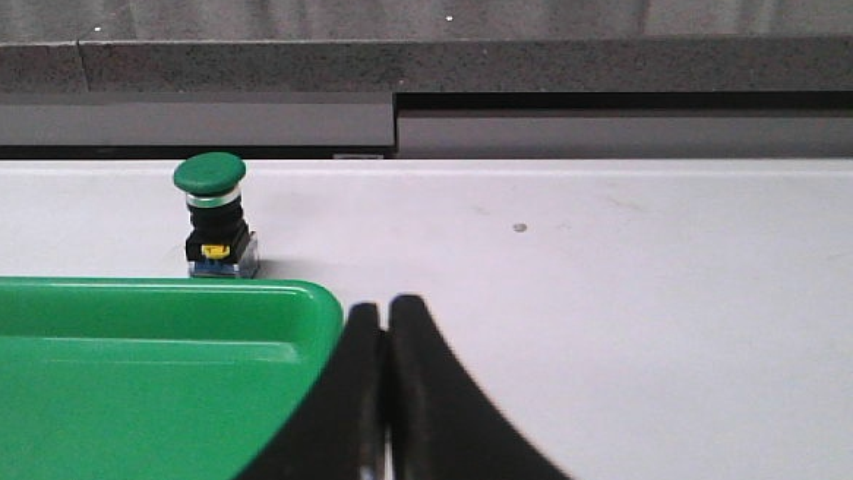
Q1. How far forward, along the gripper's axis, is the green button from the tips of the jaws?
(A) 0.261 m
(B) 0.130 m
(C) 0.065 m
A1. (A) 0.261 m

Q2. What lateral offset separates the green button from the gripper's fingertips?
(A) 0.092 m to the left
(B) 0.092 m to the right
A2. (A) 0.092 m to the left

